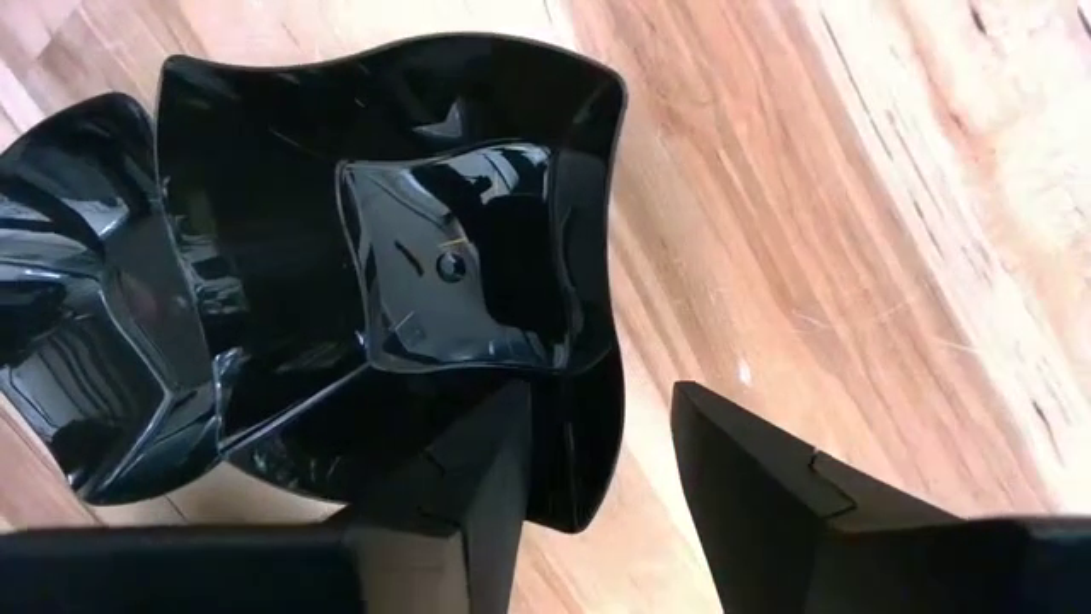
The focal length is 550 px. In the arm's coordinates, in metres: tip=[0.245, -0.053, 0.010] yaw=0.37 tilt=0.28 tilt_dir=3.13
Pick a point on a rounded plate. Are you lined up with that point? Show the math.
Rounded plate: at (77, 324)
Going straight down, the gripper lands at: (628, 354)
Error right in the image ≈ -0.146 m
Error up in the image ≈ 0.003 m
Image right, in the arm's axes = (cos(yaw), sin(yaw)) = (cos(0.37), sin(0.37)) = (0.932, 0.362)
Image up, in the arm's axes = (-sin(yaw), cos(yaw)) = (-0.362, 0.932)
Move = error right · image right + error up · image up = -0.146 · (0.932, 0.362) + 0.003 · (-0.362, 0.932) = (-0.137, -0.050) m
Target = tip + move = (0.245, -0.053) + (-0.137, -0.050) = (0.108, -0.103) m
Distance to move = √((-0.137)² + (-0.050)²) = 0.146 m
Lined up (within 0.02 m)? 0.146 ≥ 0.02, so no
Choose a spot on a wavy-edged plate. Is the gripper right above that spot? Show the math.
Wavy-edged plate: at (409, 256)
Going straight down, the gripper lands at: (628, 354)
Error right in the image ≈ -0.052 m
Error up in the image ≈ 0.023 m
Image right, in the arm's axes = (cos(yaw), sin(yaw)) = (cos(0.37), sin(0.37)) = (0.932, 0.362)
Image up, in the arm's axes = (-sin(yaw), cos(yaw)) = (-0.362, 0.932)
Move = error right · image right + error up · image up = -0.052 · (0.932, 0.362) + 0.023 · (-0.362, 0.932) = (-0.057, 0.003) m
Target = tip + move = (0.245, -0.053) + (-0.057, 0.003) = (0.188, -0.050) m
Distance to move = √((-0.057)² + 0.003²) = 0.057 m
Lined up (within 0.02 m)? 0.057 ≥ 0.02, so no
